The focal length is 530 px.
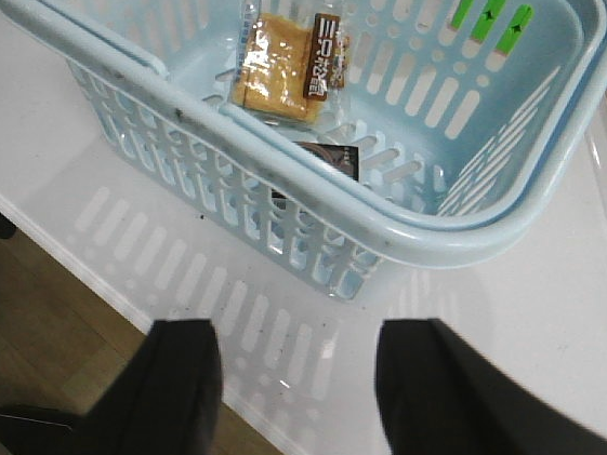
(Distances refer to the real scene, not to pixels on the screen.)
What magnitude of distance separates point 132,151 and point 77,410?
0.795m

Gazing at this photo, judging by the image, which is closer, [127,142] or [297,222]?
[297,222]

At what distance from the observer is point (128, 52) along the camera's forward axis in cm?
24.4

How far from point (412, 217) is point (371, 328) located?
190 millimetres

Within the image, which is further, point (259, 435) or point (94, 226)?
point (94, 226)

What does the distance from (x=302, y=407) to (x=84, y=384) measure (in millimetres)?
815

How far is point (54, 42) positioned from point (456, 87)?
0.935 feet

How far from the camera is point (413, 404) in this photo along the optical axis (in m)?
0.087

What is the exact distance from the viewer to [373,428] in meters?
0.364

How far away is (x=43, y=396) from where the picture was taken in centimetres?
101.6

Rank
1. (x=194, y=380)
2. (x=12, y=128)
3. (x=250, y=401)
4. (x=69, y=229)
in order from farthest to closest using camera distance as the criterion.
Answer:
(x=12, y=128) → (x=69, y=229) → (x=250, y=401) → (x=194, y=380)

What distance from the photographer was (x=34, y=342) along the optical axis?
1.058 metres

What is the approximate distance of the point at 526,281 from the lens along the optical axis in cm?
42.6

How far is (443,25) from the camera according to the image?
14.76 inches

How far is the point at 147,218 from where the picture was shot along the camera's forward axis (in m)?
0.410

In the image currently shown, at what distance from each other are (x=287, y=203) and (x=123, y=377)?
0.209 m

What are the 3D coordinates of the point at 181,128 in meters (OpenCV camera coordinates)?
(-0.057, -0.046, 0.245)

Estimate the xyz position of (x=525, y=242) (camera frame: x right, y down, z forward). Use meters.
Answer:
(0.180, 0.012, 0.442)

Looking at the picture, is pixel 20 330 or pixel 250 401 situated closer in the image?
pixel 250 401

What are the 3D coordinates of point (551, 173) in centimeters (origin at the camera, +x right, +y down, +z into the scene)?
(10.9, -2.4, 24.1)

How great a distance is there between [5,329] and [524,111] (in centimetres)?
106.7

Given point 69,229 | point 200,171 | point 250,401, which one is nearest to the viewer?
point 200,171

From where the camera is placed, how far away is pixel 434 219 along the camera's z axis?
0.727 feet
